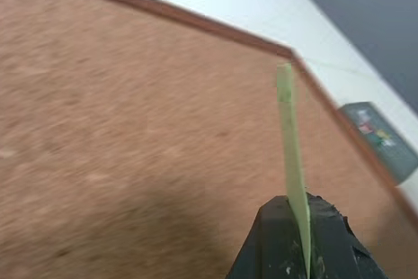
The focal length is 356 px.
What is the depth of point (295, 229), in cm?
7.5
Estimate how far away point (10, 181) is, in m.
0.10
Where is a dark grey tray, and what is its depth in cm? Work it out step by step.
Location: (385, 130)
Edges: (352, 102), (412, 173)
Apparent span = sqrt((412 - 352)^2 + (173 - 102)^2) = 93 px
True span ≈ 9.4 cm
Distance = focal length * true span / apparent span = 356 * 9.4 / 93 = 36.0 cm
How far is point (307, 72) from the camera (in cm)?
31.3
